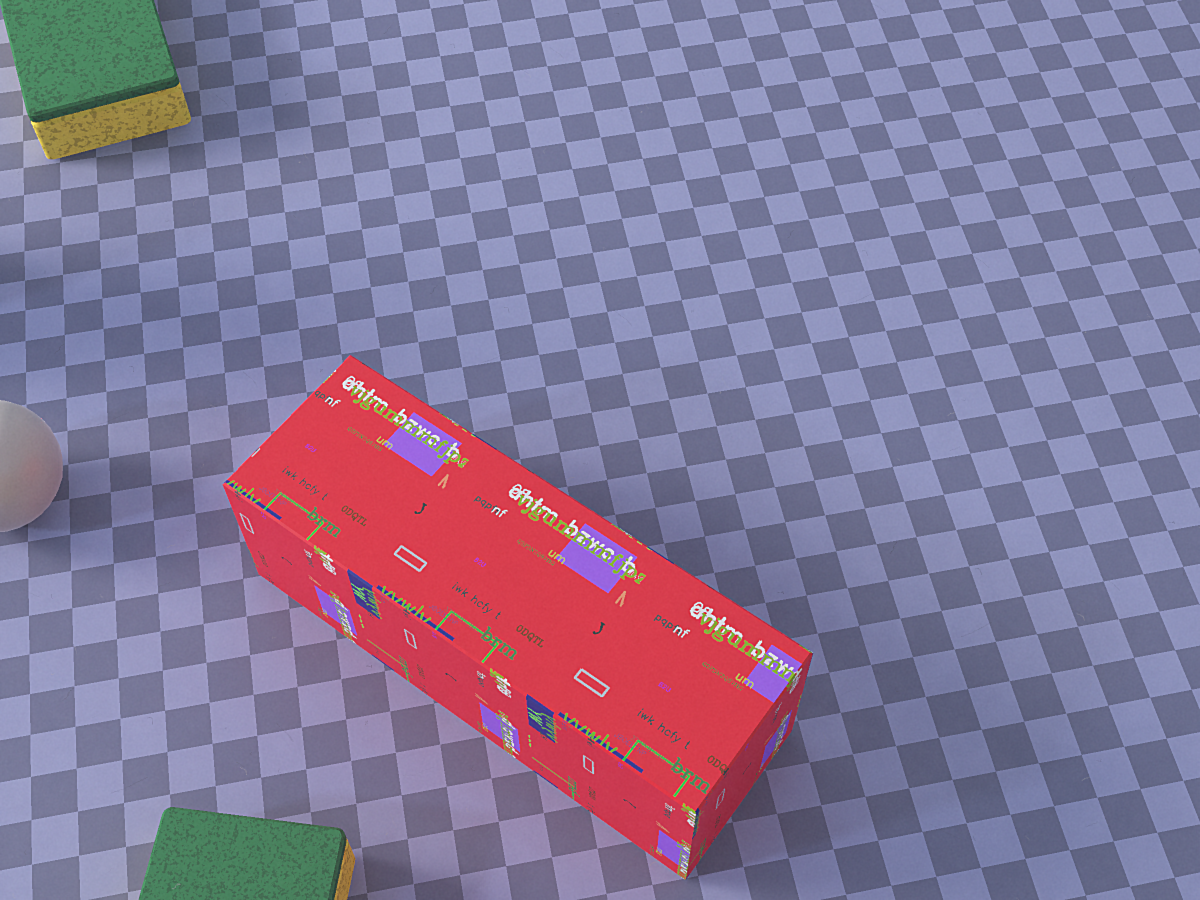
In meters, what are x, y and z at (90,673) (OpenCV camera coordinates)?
(-0.181, 0.079, 0.568)

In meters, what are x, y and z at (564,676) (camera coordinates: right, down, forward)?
(-0.011, 0.070, 0.494)

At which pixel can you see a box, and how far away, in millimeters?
[521, 611], 506 millimeters

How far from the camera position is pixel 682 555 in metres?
0.592

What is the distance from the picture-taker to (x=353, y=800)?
0.544m

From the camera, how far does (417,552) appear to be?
51.7 cm

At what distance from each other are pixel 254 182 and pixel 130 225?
0.055 metres

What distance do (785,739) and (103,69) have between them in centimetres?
40.0

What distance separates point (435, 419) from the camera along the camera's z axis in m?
0.543

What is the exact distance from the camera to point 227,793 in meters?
0.545

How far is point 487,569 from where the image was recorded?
0.514m

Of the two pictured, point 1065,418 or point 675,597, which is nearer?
point 675,597

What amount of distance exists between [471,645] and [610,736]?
5.3cm

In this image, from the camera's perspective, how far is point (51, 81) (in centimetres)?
67.6

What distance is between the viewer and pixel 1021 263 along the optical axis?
0.663 metres

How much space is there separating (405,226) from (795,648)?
27.4 cm

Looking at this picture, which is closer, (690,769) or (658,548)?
(690,769)

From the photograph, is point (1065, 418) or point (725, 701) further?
point (1065, 418)
